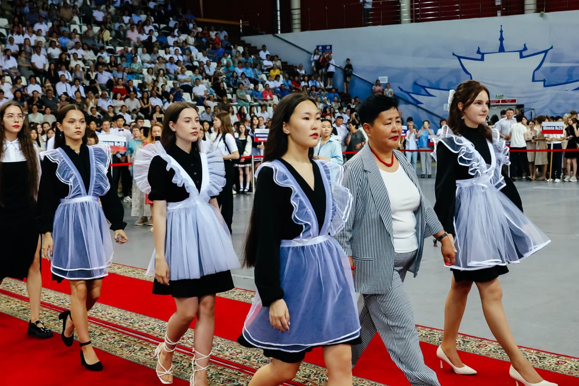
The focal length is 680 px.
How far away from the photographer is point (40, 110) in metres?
13.4

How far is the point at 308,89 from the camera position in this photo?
68.4ft

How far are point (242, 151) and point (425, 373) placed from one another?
10168mm

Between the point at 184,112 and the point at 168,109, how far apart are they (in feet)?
0.33

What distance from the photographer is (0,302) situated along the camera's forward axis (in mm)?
5748

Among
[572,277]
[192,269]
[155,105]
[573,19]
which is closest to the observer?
[192,269]

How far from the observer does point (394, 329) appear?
9.96ft

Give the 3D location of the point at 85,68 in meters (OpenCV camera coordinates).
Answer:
(-4.80, -2.93, 16.02)

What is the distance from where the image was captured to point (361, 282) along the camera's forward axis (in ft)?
9.94

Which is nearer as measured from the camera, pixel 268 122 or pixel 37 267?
pixel 37 267

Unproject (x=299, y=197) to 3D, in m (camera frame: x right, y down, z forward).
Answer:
(0.04, 0.02, 2.71)

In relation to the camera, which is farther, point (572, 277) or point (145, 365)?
point (572, 277)

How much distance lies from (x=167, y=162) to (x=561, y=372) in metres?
2.39

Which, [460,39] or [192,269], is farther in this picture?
[460,39]

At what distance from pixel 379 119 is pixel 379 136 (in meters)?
0.08

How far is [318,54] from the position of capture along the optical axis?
22.5 m

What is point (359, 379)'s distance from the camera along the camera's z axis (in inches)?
144

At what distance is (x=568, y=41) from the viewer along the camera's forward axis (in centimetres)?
1884

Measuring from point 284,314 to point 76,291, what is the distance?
6.40 ft

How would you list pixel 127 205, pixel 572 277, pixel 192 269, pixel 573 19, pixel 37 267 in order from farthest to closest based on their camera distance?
pixel 573 19, pixel 127 205, pixel 572 277, pixel 37 267, pixel 192 269

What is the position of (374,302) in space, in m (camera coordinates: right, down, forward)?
(0.39, 0.50, 3.10)

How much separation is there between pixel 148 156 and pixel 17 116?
64.2 inches

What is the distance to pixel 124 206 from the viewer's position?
1261cm
